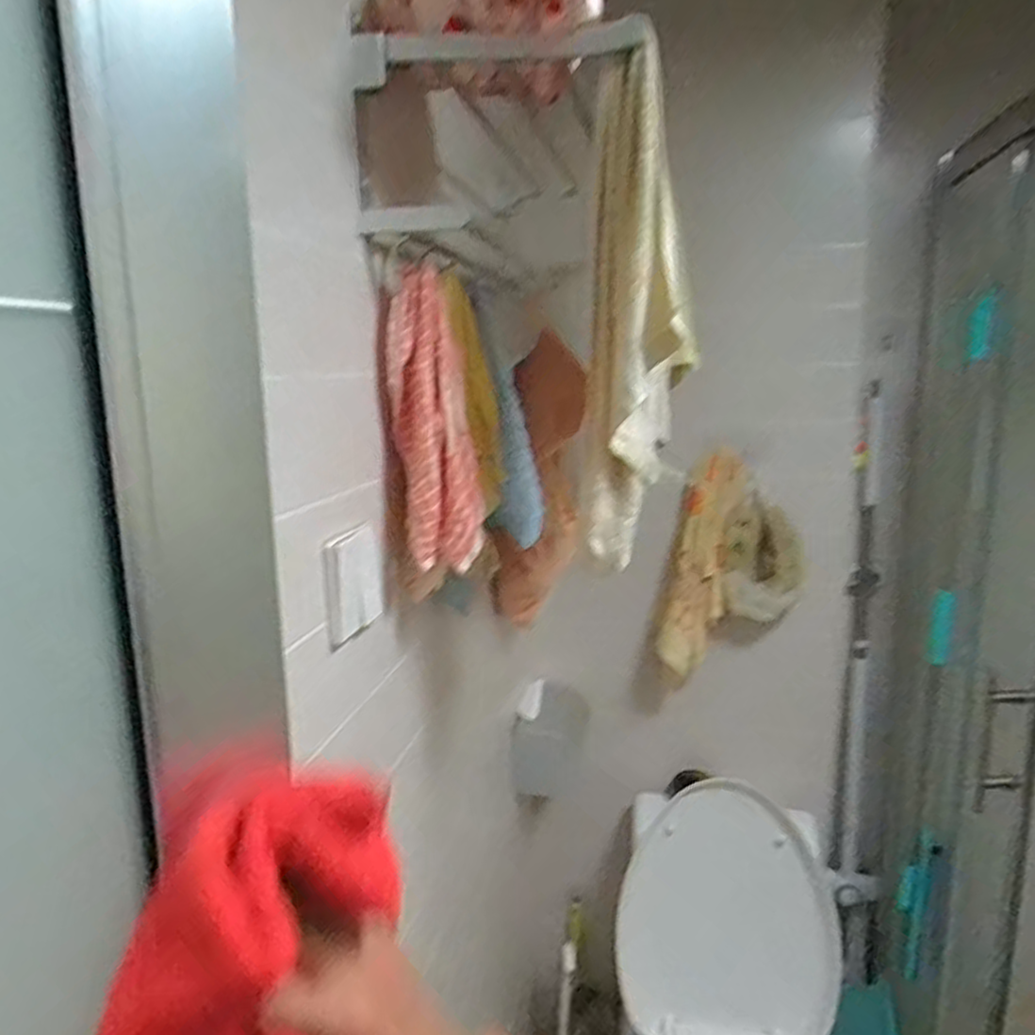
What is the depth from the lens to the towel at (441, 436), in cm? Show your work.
Edges: (410, 265), (455, 573)
Actual size across the view ≈ 30.4 cm
Apparent size = √((455 − 410)² + (573 − 265)²) = 311 px
Focal length ≈ 740 px
Depth = focal length × actual size / apparent size = 740 × 30.4 / 311 = 72.3 cm
